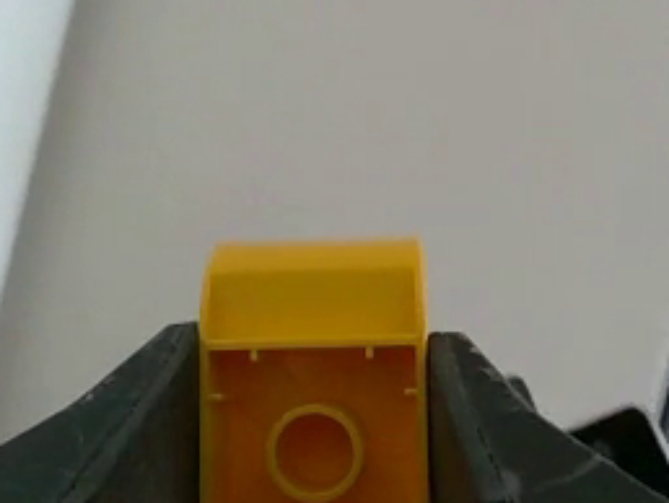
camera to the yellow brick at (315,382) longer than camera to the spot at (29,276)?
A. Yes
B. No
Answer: B
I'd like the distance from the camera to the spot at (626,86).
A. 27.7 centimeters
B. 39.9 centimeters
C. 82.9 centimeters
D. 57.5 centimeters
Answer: C
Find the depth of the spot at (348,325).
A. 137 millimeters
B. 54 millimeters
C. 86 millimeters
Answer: A
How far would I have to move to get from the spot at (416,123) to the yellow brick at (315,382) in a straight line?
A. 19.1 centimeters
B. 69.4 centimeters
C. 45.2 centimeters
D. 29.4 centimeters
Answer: B
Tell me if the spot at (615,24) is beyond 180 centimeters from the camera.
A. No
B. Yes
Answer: A
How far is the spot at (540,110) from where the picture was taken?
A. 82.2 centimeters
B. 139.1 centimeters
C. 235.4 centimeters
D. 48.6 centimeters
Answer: A
